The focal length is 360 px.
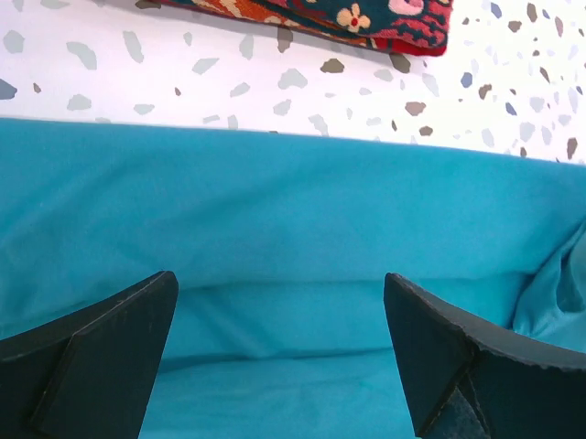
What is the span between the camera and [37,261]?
18.0 centimetres

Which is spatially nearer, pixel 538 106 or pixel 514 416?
pixel 514 416

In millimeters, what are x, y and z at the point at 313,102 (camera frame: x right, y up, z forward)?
(10, 84, 251)

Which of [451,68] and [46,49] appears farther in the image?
[451,68]

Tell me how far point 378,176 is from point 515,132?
0.16 m

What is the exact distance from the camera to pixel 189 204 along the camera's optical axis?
0.21 m

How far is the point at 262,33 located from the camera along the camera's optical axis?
23.8 cm

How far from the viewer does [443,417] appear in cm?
9.0

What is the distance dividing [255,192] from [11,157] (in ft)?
0.42

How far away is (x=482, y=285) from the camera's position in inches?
11.83

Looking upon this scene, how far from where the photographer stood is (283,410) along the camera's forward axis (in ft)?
0.76

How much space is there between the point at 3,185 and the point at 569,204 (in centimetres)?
42.7

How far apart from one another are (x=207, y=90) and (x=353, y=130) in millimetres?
106

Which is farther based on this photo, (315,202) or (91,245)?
(315,202)

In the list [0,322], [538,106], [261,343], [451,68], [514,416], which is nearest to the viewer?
[514,416]

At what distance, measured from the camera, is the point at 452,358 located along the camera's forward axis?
85 mm

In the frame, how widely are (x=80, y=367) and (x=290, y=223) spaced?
162mm

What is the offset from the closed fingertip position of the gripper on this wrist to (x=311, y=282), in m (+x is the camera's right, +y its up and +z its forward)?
(0.017, -0.016, 0.093)

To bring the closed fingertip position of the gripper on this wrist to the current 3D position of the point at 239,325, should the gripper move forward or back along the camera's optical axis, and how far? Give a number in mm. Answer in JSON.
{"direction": "forward", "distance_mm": 73}

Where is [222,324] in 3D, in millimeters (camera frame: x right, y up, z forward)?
(-47, -62, 217)

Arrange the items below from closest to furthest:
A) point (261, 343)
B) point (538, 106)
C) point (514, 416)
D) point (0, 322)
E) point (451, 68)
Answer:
point (514, 416) → point (0, 322) → point (261, 343) → point (451, 68) → point (538, 106)

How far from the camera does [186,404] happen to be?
208mm

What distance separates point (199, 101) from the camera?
0.726 ft

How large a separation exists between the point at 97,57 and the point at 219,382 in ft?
0.67

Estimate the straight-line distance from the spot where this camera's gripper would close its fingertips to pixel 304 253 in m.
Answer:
0.09

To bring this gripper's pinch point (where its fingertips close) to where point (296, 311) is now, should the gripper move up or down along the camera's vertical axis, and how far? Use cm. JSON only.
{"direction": "down", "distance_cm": 3.5}

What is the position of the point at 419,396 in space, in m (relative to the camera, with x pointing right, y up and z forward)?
(0.037, -0.053, 0.107)
